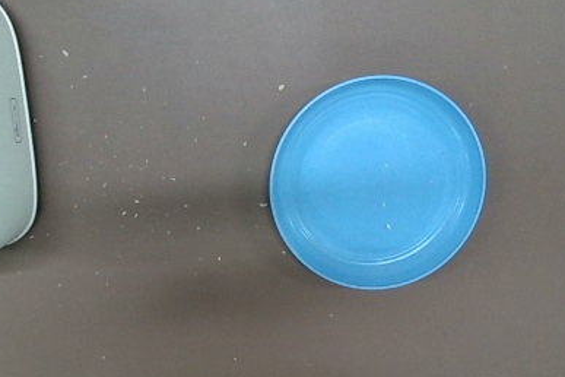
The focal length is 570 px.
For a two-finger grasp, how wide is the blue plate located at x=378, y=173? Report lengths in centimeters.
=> 19.7
